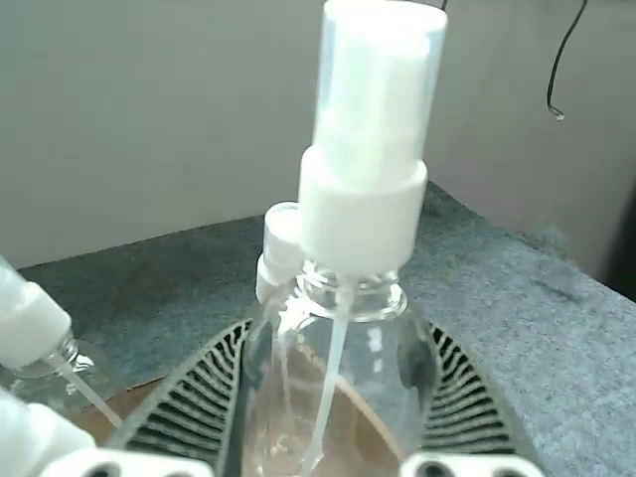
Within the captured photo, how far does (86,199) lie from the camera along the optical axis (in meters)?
0.37

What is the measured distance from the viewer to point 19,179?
1.103ft

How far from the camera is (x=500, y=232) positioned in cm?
45.4

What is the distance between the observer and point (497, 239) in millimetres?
442

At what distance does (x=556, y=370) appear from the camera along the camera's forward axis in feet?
0.98

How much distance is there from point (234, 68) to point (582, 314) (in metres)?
0.34

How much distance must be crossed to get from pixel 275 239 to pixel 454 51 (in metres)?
0.42

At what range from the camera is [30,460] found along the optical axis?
95mm

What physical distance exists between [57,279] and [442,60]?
0.43 m

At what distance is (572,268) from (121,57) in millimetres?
406

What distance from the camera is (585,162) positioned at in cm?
75.1

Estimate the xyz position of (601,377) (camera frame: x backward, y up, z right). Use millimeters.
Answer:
(-297, -91, 180)

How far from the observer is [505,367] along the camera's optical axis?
11.80 inches

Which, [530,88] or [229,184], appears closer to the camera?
[229,184]

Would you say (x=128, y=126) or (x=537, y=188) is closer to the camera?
(x=128, y=126)

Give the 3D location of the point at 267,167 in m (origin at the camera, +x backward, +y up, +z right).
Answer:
(-0.441, 0.070, -0.061)

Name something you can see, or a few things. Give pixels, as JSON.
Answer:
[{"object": "capped spray bottle", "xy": [365, 199]}]

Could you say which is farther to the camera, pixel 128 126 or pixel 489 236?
pixel 489 236
